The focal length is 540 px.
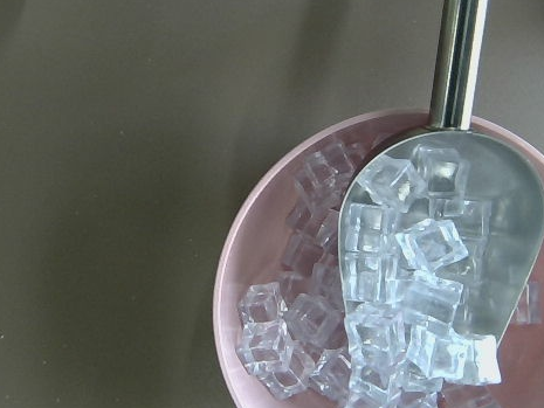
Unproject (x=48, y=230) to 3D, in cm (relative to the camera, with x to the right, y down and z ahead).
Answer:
(-14.6, 1.8, 34.8)

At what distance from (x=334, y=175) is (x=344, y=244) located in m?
0.048

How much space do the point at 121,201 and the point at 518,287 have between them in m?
0.238

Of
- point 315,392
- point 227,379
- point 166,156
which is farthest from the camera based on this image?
point 166,156

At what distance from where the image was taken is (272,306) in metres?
0.313

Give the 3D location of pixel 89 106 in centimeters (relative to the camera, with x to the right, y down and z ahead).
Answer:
(-11.9, -6.3, 34.7)

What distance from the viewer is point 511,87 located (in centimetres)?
37.4

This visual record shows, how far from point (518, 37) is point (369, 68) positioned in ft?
0.350

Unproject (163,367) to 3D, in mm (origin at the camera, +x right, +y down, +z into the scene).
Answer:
(-72, 108, 360)

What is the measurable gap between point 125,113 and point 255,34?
0.101m

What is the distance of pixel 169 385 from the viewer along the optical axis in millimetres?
361

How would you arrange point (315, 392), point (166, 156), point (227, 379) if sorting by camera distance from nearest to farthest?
point (227, 379) → point (315, 392) → point (166, 156)

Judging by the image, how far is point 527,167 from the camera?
255 mm

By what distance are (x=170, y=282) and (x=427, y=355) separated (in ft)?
0.552

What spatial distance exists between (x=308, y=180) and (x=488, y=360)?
13.1cm

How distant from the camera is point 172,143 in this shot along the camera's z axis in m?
0.353

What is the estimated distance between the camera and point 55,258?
0.350 metres

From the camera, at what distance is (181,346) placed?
0.361 m

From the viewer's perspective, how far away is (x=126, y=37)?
1.137ft

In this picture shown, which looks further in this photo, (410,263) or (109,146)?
(109,146)

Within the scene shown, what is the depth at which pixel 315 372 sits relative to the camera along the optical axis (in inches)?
12.40

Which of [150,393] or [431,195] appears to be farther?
[150,393]
